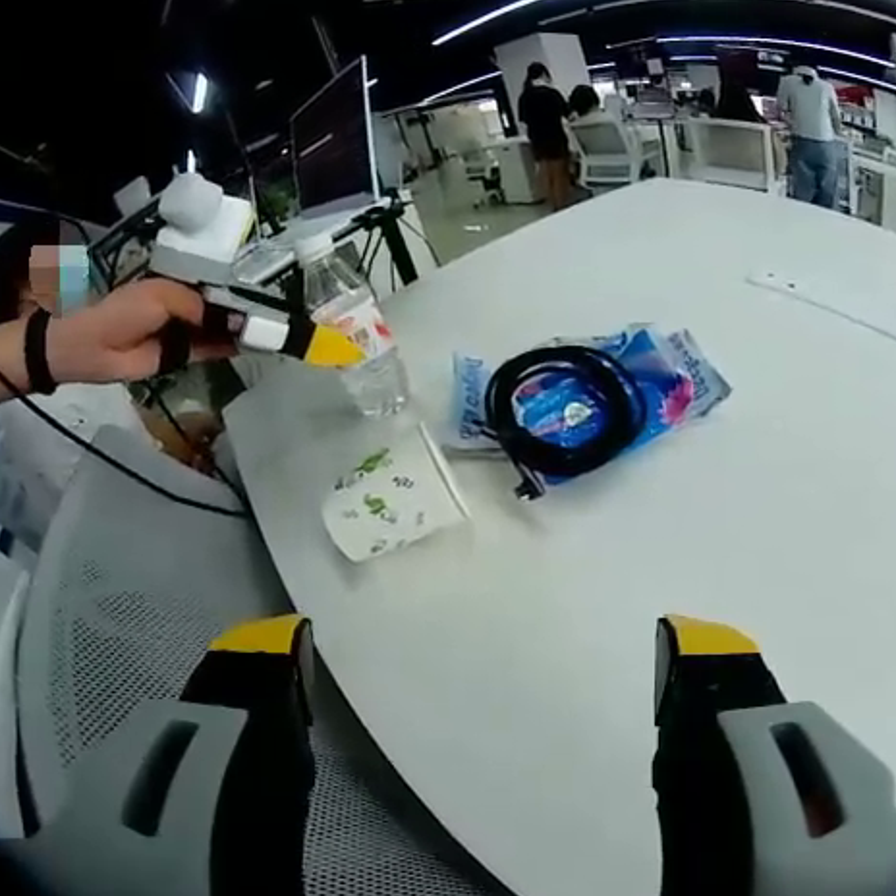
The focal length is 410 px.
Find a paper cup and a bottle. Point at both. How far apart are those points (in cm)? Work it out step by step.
Paper cup: pixel (400, 495), depth ≈ 22.8 cm
Bottle: pixel (340, 298), depth ≈ 28.9 cm
Gap across the image ≈ 15.2 cm
Depth gap = 28.9 - 22.8 = 6.1 cm
Total distance = sqrt(gap across the image^2 + depth gap^2) = sqrt(15.2^2 + 6.1^2) = 16.4 cm
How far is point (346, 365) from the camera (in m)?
0.32
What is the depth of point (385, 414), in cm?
36.6
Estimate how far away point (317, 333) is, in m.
0.27
